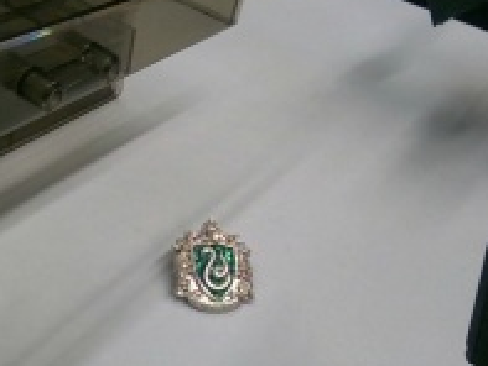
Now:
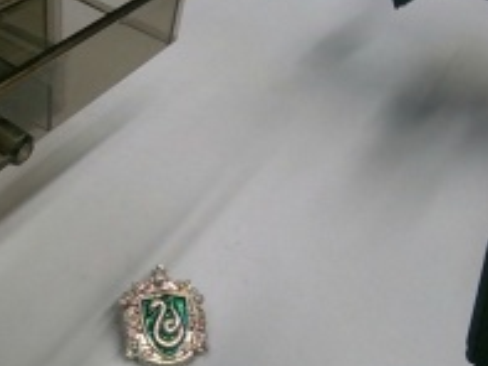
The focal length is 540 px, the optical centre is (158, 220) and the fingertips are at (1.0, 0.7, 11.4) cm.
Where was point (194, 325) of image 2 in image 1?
[241, 274]
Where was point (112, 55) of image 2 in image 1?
[183, 22]
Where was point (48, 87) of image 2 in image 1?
[132, 29]
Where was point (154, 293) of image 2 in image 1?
[205, 241]
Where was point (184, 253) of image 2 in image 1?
[233, 217]
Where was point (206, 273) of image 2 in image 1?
[252, 236]
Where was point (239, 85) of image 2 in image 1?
[283, 93]
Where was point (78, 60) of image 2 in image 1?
[155, 16]
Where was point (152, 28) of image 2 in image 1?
[215, 13]
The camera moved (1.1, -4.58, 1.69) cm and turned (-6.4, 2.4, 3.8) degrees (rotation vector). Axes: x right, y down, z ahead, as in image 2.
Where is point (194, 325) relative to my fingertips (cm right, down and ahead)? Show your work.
In image 1: (241, 274)
Lens distortion: small
With the camera's turn undone = (241, 274) rotated by (6.4, -2.4, -3.8) degrees = (219, 209)
Disparity in y = 209 − 325 = -116 px
Pixels from centre = 209 − 220 = -11 px
Depth = (focal length × move down − pixels from centre × move ahead) ÷ disparity = (540 × (-4.58) − (-11) × 1.69) ÷ (-116) = (-2473.2 − (-18.59)) ÷ (-116) = -2454.61 ÷ (-116) = 21.2 cm
Right of the camera = (x − centre x) × depth ÷ focal length = (194 − 158) × 21.2 ÷ 540 = 1.4 cm
Down from the camera = (y − centre y) × depth ÷ focal length = (325 − 220) × 21.2 ÷ 540 = 4.1 cm
Offset = (right, down, depth) − fingertips = (1.4, 4.1, 21.2) − (1.0, 0.7, 11.4) = (0.4, 3.4, 9.8) cm
Between the fingers? no
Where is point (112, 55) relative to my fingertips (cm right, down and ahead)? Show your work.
In image 1: (183, 22)
Lens distortion: small
With the camera's turn undone = (183, 22) rotated by (6.4, -2.4, -3.8) degrees = (145, -50)
Disparity in y = -50 − 55 = -105 px
Pixels from centre = -50 − 220 = -270 px
Depth = (focal length × move down − pixels from centre × move ahead) ÷ disparity = (540 × (-4.58) − (-270) × 1.69) ÷ (-105) = (-2473.2 − (-456.3)) ÷ (-105) = -2016.9 ÷ (-105) = 19.2 cm
Right of the camera = (x − centre x) × depth ÷ focal length = (112 − 158) × 19.2 ÷ 540 = -1.6 cm
Down from the camera = (y − centre y) × depth ÷ focal length = (55 − 220) × 19.2 ÷ 540 = -5.9 cm
Offset = (right, down, depth) − fingertips = (-1.6, -5.9, 19.2) − (1.0, 0.7, 11.4) = (-2.6, -6.6, 7.8) cm
Between the fingers? no
